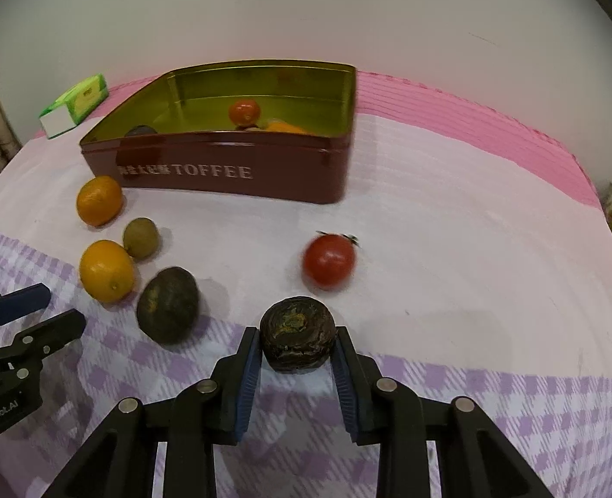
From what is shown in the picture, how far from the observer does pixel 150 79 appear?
370 millimetres

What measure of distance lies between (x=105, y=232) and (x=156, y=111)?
0.184m

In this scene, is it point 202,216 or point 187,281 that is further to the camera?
point 202,216

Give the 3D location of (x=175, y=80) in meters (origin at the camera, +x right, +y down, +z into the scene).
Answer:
(-0.160, -0.217, 0.258)

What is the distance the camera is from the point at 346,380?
3.20 inches

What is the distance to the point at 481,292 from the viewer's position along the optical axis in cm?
13.7

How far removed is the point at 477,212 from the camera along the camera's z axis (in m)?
0.178

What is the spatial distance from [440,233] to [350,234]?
2.50 inches

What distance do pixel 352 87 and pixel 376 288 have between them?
0.172m

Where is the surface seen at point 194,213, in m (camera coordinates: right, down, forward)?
(-0.075, -0.025, 0.168)

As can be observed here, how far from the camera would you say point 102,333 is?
11.6cm

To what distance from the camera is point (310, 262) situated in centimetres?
12.7

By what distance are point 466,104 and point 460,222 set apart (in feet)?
0.877

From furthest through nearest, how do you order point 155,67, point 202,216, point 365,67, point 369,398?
1. point 155,67
2. point 365,67
3. point 202,216
4. point 369,398

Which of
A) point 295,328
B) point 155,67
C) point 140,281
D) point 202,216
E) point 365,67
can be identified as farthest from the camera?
point 155,67

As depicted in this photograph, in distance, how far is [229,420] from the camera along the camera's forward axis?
0.061 m

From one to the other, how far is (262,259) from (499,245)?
0.553ft

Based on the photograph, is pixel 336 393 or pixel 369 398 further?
pixel 336 393

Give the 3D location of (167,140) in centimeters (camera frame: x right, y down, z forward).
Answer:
(-8.8, -7.2, 14.6)

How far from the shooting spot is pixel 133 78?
0.384m

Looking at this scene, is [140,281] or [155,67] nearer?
[140,281]

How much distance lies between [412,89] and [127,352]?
1.399 ft

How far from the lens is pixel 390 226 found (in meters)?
0.164
